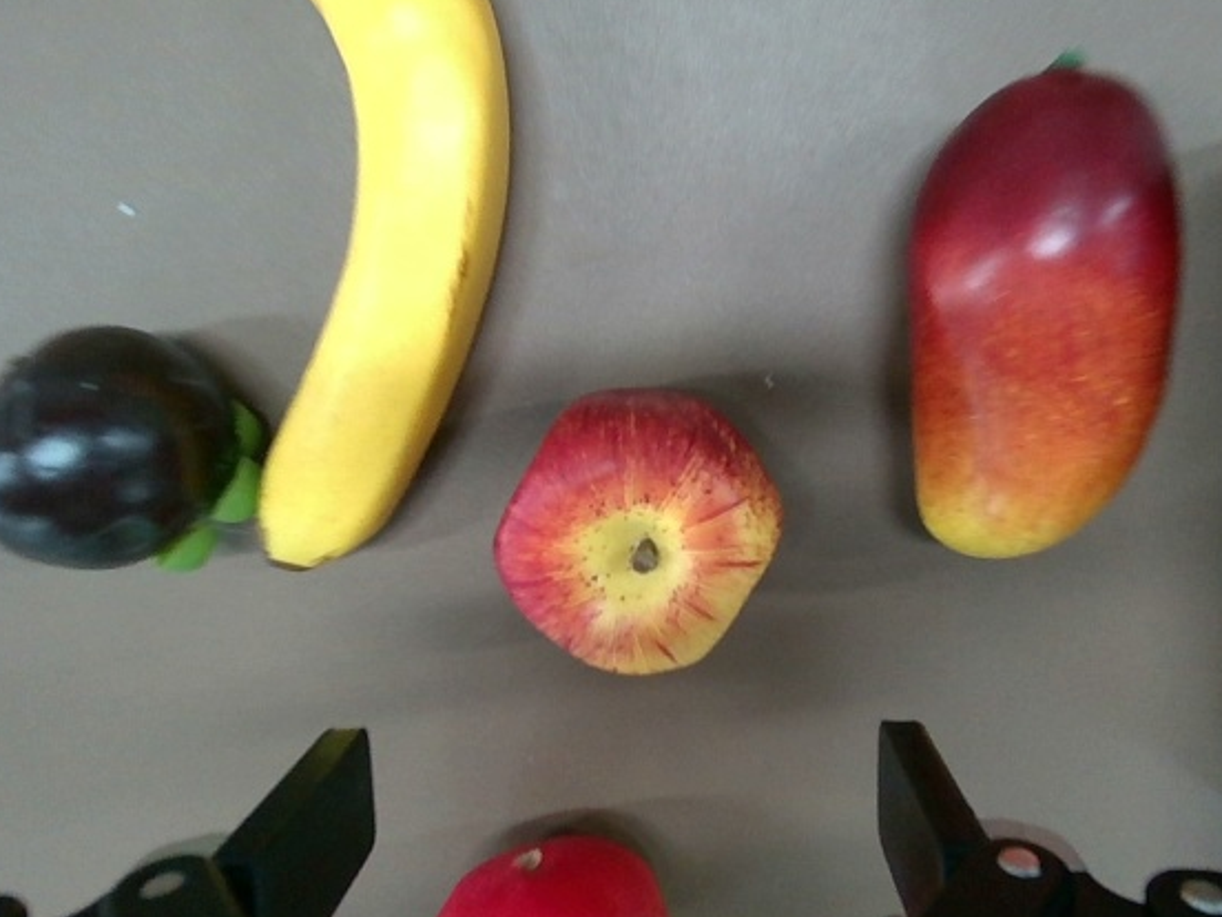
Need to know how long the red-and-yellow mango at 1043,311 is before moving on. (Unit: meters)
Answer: 0.115 m.
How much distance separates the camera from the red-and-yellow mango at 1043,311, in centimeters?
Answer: 19.0 cm.
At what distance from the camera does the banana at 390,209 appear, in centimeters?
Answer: 20.2 cm.
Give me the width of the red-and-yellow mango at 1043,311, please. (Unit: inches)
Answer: 2.3 in.
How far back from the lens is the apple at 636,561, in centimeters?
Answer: 19.9 cm.
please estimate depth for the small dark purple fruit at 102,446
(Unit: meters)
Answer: 0.202 m.
